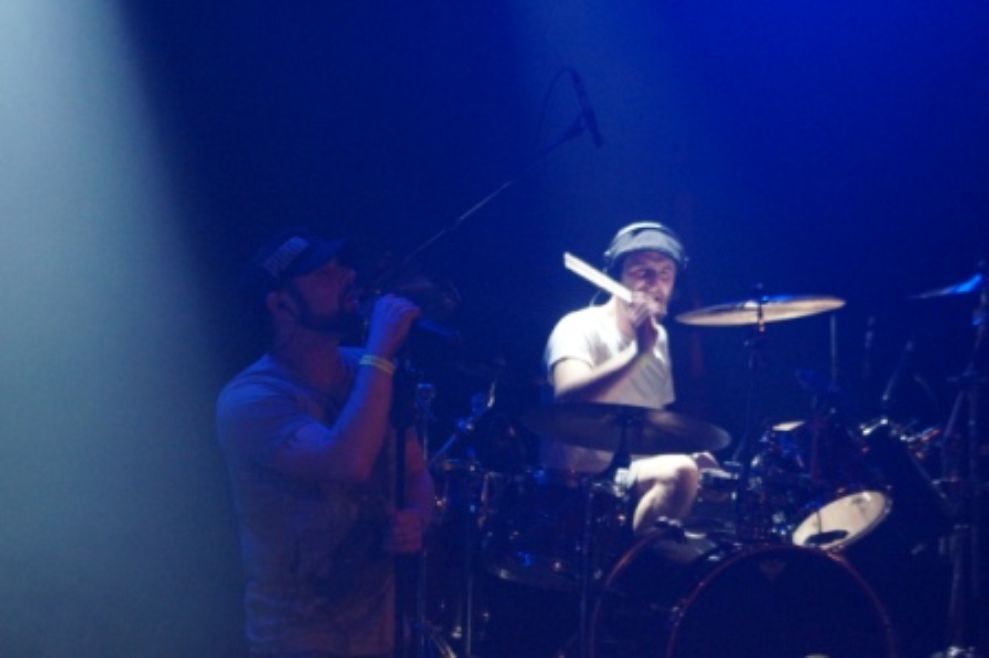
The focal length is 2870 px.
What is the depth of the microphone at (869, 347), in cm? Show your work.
Opposite edges: (871, 313), (865, 381)
Physical size parallel to the image plane ≈ 17.7 cm
Size in the image = sqrt((871 - 865)^2 + (381 - 313)^2) = 68 px
Distance from the camera = focal length * physical size / size in the image = 2870 * 17.7 / 68 = 747.0 cm
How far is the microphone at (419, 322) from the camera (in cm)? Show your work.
Opposite edges: (360, 314), (458, 333)
Physical size parallel to the image plane ≈ 20.6 cm
Size in the image = sqrt((458 - 360)^2 + (333 - 314)^2) = 100 px
Distance from the camera = focal length * physical size / size in the image = 2870 * 20.6 / 100 = 591.2 cm
